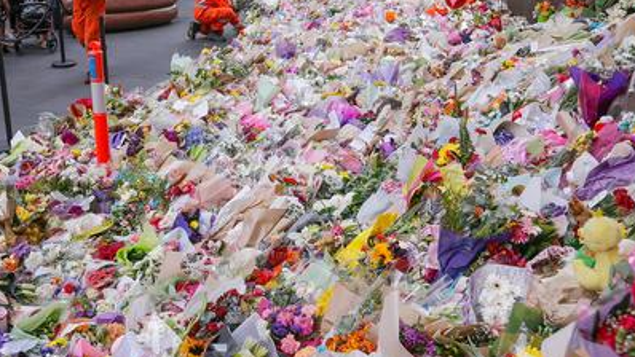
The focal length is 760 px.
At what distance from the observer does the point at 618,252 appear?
9.14 ft

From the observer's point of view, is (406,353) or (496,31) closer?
(406,353)

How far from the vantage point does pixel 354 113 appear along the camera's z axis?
6.11 metres

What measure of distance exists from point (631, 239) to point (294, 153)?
2.87 meters

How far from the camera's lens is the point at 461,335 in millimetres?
2907

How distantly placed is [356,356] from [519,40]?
16.8 ft

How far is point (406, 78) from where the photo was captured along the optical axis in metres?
6.82

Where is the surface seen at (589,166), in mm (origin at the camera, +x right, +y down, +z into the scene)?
(1325, -63, 3847)

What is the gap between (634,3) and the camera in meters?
6.15

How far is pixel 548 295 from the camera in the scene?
9.49 ft

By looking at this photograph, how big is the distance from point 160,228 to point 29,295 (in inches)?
33.9

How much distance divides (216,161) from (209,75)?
253cm

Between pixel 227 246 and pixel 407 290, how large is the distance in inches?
49.4

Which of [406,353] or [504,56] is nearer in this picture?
[406,353]

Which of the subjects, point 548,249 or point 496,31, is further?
point 496,31

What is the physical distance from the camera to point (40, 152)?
6.12 metres

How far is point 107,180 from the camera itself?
5.39m

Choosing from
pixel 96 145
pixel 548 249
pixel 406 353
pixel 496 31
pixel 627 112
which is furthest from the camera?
pixel 496 31

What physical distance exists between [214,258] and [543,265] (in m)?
1.73

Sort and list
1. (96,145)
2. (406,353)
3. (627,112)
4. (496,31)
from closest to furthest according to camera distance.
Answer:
(406,353), (627,112), (96,145), (496,31)

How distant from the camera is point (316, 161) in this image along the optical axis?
5.19 m

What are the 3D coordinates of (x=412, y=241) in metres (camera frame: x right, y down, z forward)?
(0.45, 0.30, 3.71)

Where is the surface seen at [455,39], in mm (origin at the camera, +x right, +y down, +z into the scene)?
(1439, -1466, 8037)
